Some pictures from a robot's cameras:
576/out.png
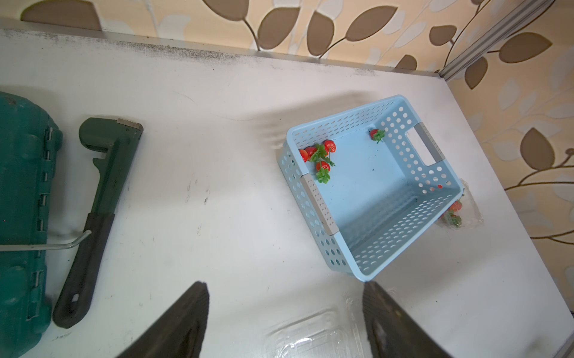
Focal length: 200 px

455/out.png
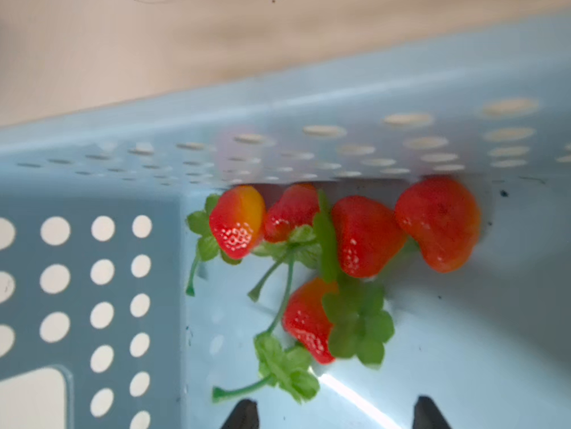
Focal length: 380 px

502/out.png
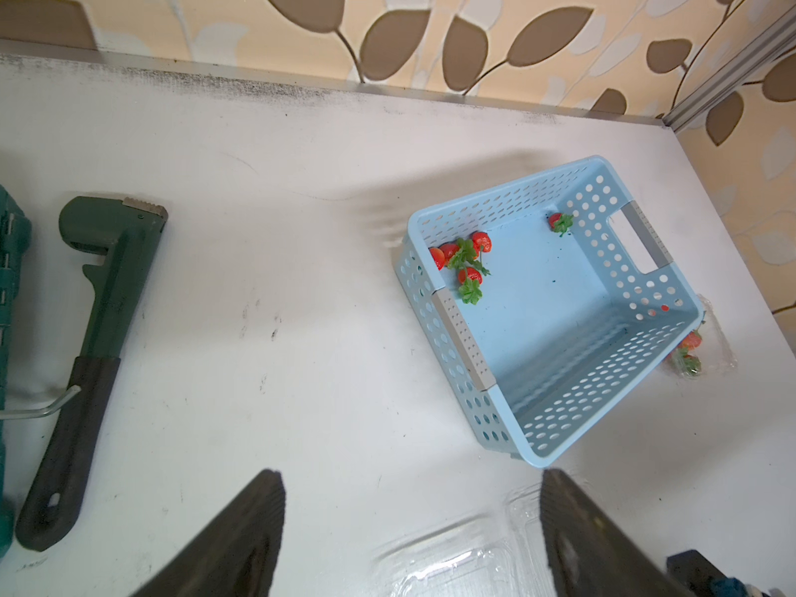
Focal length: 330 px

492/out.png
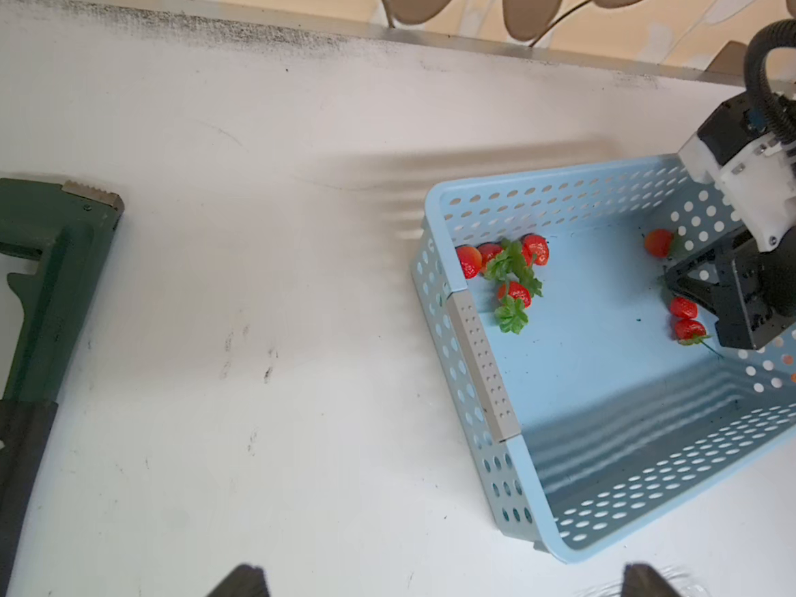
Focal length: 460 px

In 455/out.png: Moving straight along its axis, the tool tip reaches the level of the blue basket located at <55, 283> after 1.7 in.
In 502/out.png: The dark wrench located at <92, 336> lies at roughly 9.1 in from the camera.
